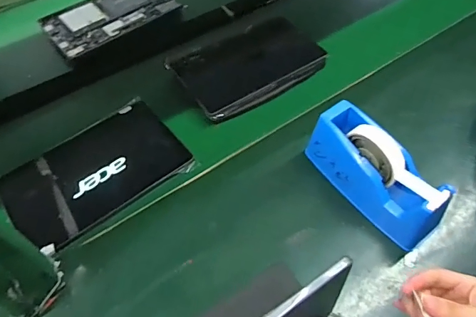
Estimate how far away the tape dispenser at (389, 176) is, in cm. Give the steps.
Edge pixels: (316, 122), (437, 225)
Actual size ≈ 21.4 cm
Apparent size = sqrt((437 - 316)^2 + (225 - 122)^2) = 159 px
Focal length ≈ 400 px
Depth = focal length * actual size / apparent size = 400 * 21.4 / 159 = 53.8 cm
